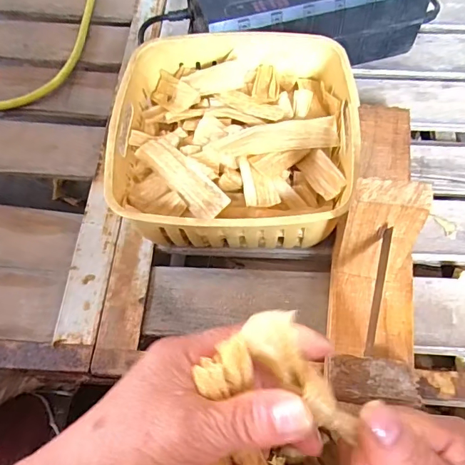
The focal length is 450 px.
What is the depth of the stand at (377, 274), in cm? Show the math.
Edges: (387, 107), (371, 398)
Actual size ≈ 20.8 cm
Size in the image = √((387 - 371)² + (398 - 107)²) = 291 px
Distance = focal length × actual size / size in the image = 450 × 20.8 / 291 = 32.2 cm
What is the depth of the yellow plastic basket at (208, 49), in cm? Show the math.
Edges: (106, 140), (360, 140)
Actual size ≈ 21.8 cm
Size in the image = 360 - 106 = 254 px
Distance = focal length × actual size / size in the image = 450 × 21.8 / 254 = 38.6 cm
